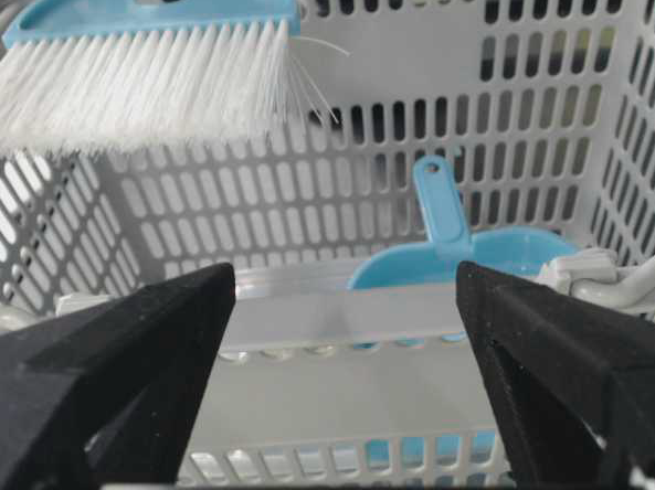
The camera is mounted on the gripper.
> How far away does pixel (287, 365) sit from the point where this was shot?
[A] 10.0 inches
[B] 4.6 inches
A
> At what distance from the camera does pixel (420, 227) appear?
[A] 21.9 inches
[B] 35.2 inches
A
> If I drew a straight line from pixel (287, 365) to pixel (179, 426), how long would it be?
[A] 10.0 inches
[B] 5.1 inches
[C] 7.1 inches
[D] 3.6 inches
B
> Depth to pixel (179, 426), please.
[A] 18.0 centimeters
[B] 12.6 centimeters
B
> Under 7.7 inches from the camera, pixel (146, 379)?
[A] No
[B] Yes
B
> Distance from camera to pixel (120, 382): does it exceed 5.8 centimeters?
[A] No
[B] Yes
B
